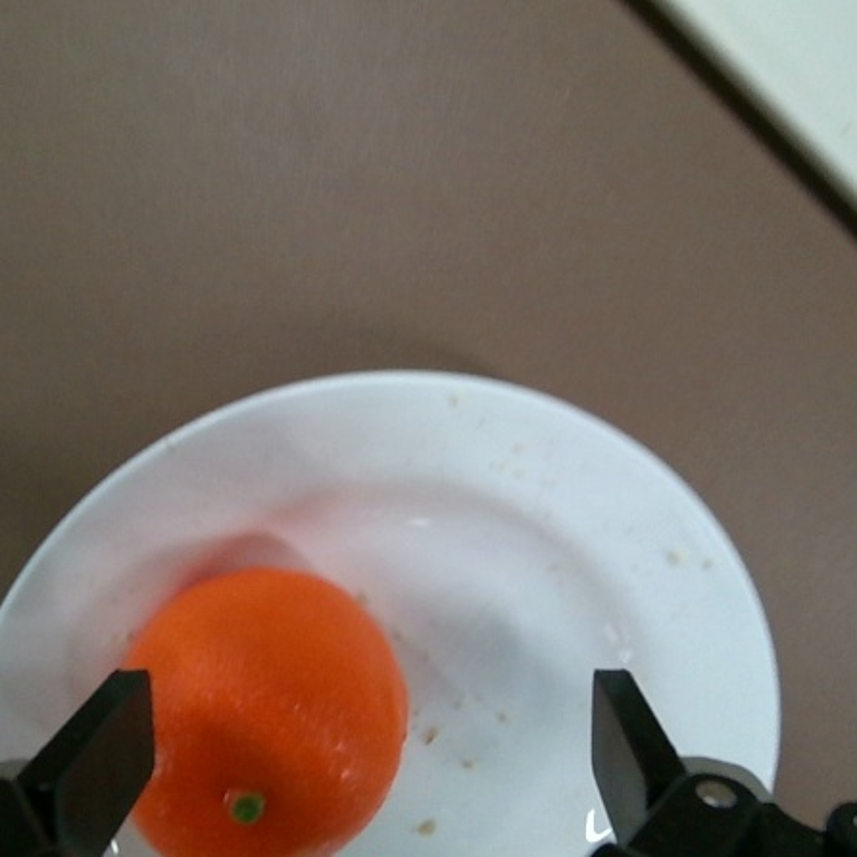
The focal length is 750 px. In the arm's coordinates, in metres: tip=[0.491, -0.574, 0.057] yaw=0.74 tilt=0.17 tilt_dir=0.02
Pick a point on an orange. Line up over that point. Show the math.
Orange: at (275, 675)
Where the gripper would land: (372, 666)
Offset right in the picture ≈ -0.021 m
Offset up in the picture ≈ 0.005 m
Picture right, in the arm's axes = (cos(yaw), sin(yaw)) = (cos(0.74), sin(0.74)) = (0.738, 0.674)
Picture up, in the arm's axes = (-sin(yaw), cos(yaw)) = (-0.674, 0.738)
Move = offset right × picture right + offset up × picture up = -0.021 × (0.738, 0.674) + 0.005 × (-0.674, 0.738) = (-0.019, -0.010) m
Target = tip + move = (0.491, -0.574) + (-0.019, -0.010) = (0.472, -0.584) m
Length of the move = √((-0.019)² + (-0.010)²) = 0.021 m
Lined up before the move (within 0.02 m)? 0.021 ≥ 0.02, so no
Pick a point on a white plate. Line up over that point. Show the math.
White plate: at (527, 554)
Where the gripper would land: (372, 666)
Offset right in the picture ≈ 0.047 m
Offset up in the picture ≈ 0.009 m
Picture right, in the arm's axes = (cos(yaw), sin(yaw)) = (cos(0.74), sin(0.74)) = (0.738, 0.674)
Picture up, in the arm's axes = (-sin(yaw), cos(yaw)) = (-0.674, 0.738)
Move = offset right × picture right + offset up × picture up = 0.047 × (0.738, 0.674) + 0.009 × (-0.674, 0.738) = (0.029, 0.038) m
Target = tip + move = (0.491, -0.574) + (0.029, 0.038) = (0.520, -0.536) m
Length of the move = √(0.029² + 0.038²) = 0.048 m
Lined up before the move (within 0.02 m)? 0.048 ≥ 0.02, so no
